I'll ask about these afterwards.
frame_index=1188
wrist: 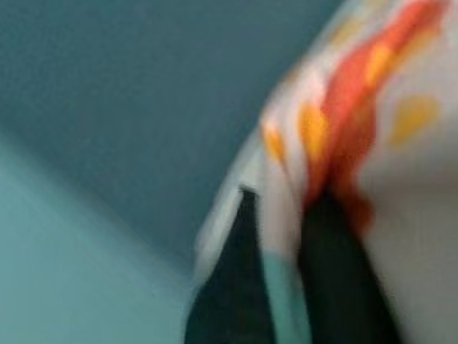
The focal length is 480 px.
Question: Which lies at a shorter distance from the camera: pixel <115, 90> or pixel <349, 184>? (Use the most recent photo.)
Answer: Pixel <349, 184>

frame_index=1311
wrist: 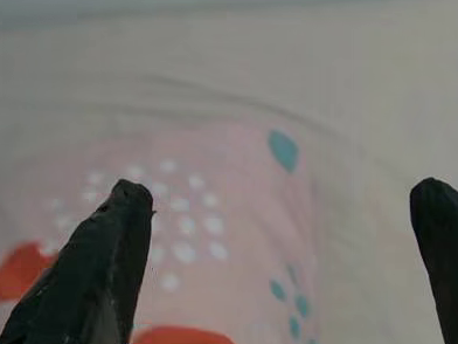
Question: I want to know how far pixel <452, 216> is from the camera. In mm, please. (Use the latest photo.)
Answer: About 88 millimeters

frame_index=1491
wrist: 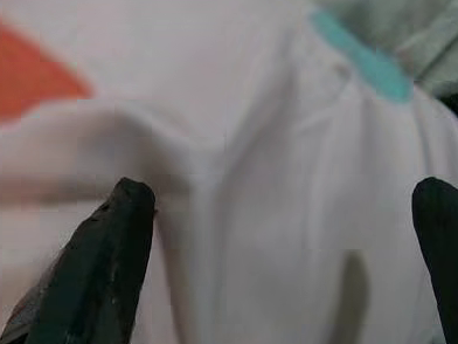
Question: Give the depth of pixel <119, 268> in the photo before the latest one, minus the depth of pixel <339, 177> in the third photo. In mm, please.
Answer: -62 millimeters

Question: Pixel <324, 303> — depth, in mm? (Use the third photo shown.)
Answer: About 131 millimeters

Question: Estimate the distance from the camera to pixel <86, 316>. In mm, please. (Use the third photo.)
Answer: About 71 millimeters

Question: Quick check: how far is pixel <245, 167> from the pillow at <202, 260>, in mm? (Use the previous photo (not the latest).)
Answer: About 107 millimeters

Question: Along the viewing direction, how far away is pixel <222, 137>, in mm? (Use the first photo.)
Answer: About 276 millimeters

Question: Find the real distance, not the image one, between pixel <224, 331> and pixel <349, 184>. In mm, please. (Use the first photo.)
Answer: About 30 millimeters

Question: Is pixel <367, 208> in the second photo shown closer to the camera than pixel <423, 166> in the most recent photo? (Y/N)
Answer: N

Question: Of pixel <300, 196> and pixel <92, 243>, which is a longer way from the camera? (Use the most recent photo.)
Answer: Pixel <300, 196>

